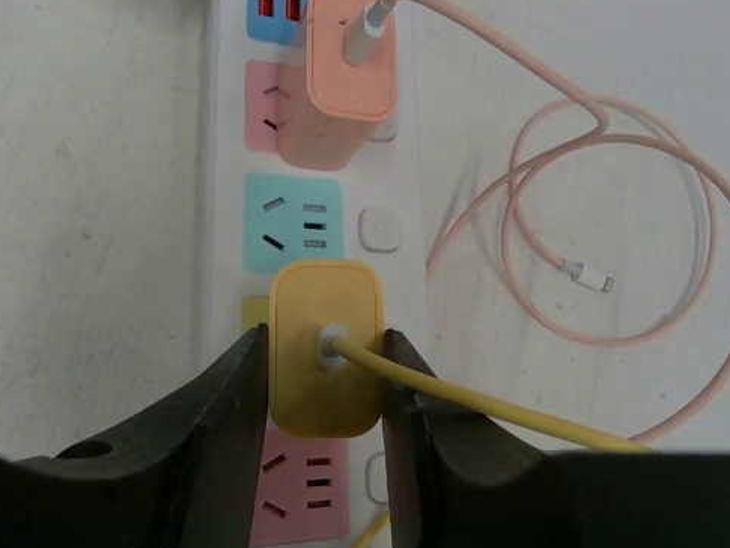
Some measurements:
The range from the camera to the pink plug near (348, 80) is 16.7 cm.
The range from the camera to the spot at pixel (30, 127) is 20.2 cm.
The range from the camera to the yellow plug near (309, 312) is 14.2 cm.
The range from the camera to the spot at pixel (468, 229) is 25.6 cm.
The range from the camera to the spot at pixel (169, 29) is 22.7 cm.
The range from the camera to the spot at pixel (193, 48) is 22.9 cm.
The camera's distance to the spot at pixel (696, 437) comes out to 27.5 cm.
